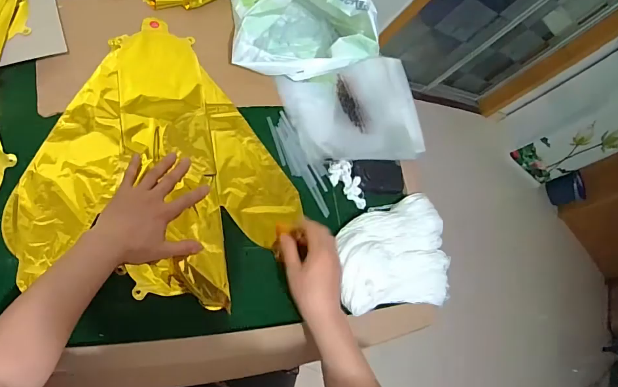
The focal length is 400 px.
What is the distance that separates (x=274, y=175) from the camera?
1.920 ft

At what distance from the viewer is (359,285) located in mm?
536

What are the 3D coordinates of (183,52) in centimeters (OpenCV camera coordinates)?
(-17.8, -21.8, 56.6)

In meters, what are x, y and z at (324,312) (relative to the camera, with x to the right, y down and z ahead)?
(0.021, 0.136, 0.457)

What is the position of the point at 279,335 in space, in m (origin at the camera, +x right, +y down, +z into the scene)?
(-0.033, 0.185, 0.507)

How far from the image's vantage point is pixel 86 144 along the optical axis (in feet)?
1.500

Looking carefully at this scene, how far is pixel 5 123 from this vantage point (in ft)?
1.325

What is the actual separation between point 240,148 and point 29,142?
11.56 inches

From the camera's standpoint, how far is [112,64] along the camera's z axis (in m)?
0.509

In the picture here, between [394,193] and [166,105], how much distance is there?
0.407 metres

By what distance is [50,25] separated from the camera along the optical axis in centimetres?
44.9

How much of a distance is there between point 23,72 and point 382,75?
62.0 centimetres

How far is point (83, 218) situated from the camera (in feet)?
1.390

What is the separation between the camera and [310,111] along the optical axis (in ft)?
2.138

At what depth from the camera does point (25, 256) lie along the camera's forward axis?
0.372 m
